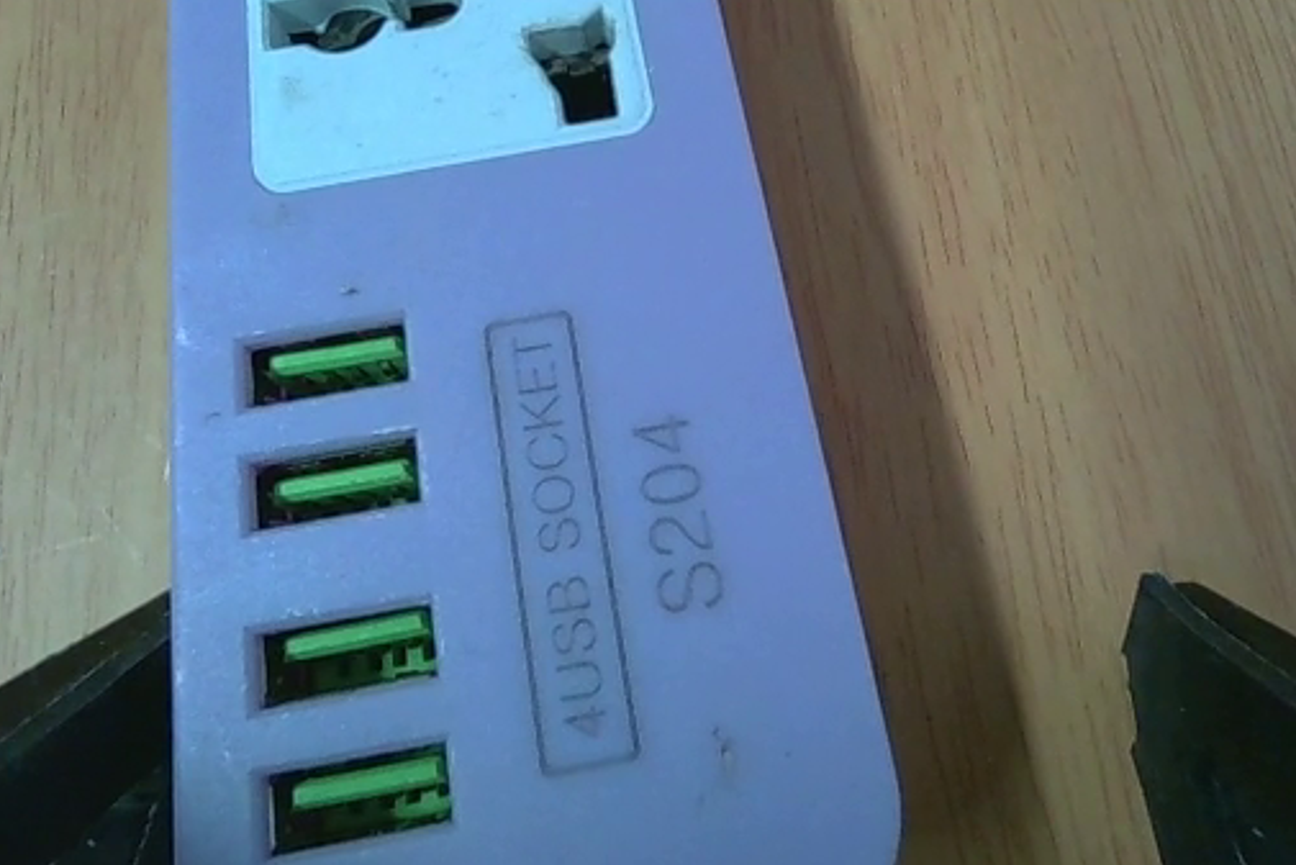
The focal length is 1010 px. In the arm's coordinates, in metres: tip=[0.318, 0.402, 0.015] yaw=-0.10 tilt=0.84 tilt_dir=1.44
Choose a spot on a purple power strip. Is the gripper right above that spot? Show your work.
Purple power strip: pixel (630, 712)
Going straight down, the gripper lands at: (684, 640)
Error right in the picture ≈ -0.003 m
Error up in the picture ≈ -0.005 m
Picture right, in the arm's axes = (cos(yaw), sin(yaw)) = (cos(-0.10), sin(-0.10)) = (0.995, -0.100)
Picture up, in the arm's axes = (-sin(yaw), cos(yaw)) = (0.100, 0.995)
Move = error right × picture right + error up × picture up = -0.003 × (0.995, -0.100) + (-0.005) × (0.100, 0.995) = (-0.003, -0.005) m
Goal = tip + move = (0.318, 0.402) + (-0.003, -0.005) = (0.315, 0.397) m
Length of the move = √((-0.003)² + (-0.005)²) = 0.006 m
Lined up (within 0.02 m)? 0.006 < 0.02, so yes
